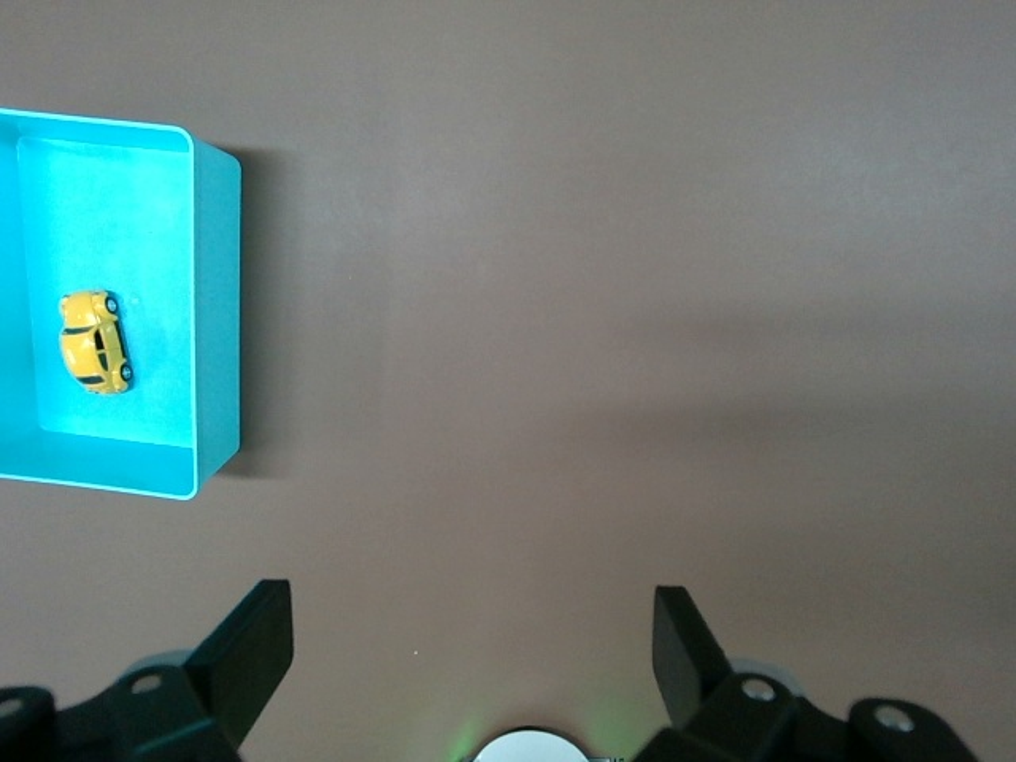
### Which side of the image centre is crowded by the yellow beetle car, left or right?
left

### For someone being photographed and looking back at this camera, is the teal bin located at 118,207 on their right or left?
right

### A puck slides from the yellow beetle car horizontally toward the right border of the image. Will it go over the image's central vertical line?
yes

